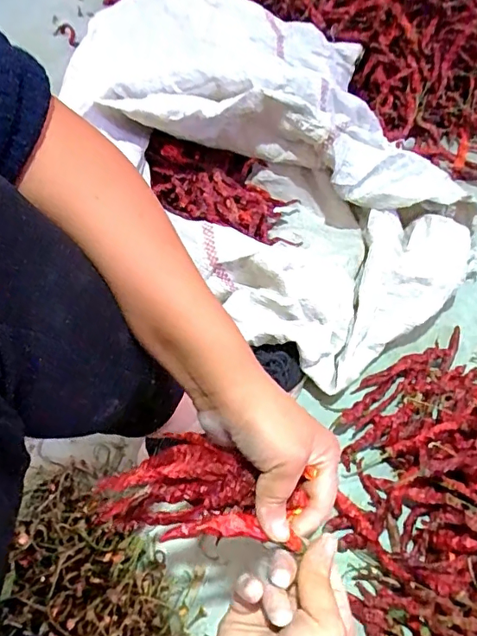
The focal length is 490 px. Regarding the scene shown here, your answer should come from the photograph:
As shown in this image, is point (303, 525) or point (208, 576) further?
point (208, 576)

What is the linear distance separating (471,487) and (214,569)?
0.833ft

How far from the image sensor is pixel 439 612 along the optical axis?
0.405 metres

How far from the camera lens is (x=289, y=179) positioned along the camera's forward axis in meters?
0.722

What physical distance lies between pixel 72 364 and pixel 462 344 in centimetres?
50.4

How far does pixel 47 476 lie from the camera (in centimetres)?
53.4

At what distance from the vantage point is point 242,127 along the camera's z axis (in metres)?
0.677

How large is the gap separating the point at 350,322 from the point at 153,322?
1.155 ft

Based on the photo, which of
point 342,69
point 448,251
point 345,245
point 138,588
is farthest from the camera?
point 342,69

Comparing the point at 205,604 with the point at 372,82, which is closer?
the point at 205,604

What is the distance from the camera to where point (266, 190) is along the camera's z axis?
738 millimetres

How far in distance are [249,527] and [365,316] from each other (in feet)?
1.166

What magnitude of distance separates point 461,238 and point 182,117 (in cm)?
39.6

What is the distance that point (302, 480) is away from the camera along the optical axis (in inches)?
11.95

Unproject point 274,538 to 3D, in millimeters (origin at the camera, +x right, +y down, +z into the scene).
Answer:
(21, 127, 285)

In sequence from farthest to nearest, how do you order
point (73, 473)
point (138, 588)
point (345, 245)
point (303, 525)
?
point (345, 245), point (73, 473), point (138, 588), point (303, 525)

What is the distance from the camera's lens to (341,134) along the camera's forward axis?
0.640 meters

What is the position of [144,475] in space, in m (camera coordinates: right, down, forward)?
(-0.060, 0.100, 0.314)

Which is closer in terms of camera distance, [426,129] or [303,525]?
[303,525]

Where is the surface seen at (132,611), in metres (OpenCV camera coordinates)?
(-0.094, 0.261, 0.440)

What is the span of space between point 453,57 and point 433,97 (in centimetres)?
11.0

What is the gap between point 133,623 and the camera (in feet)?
1.429

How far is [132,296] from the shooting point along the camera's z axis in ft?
0.964
